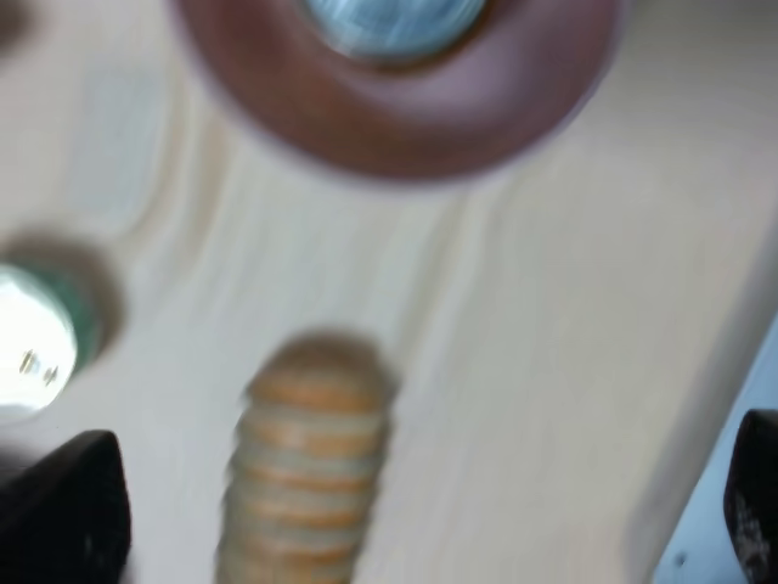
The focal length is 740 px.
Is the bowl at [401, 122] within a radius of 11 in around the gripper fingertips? Yes.
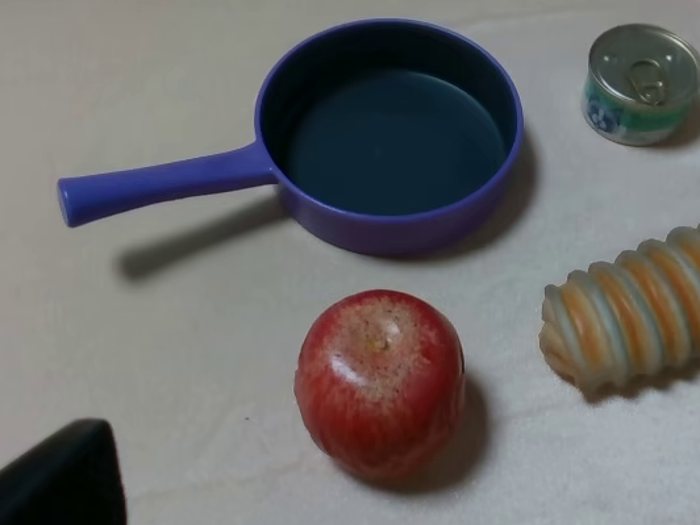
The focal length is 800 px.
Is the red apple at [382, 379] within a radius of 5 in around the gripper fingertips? No.
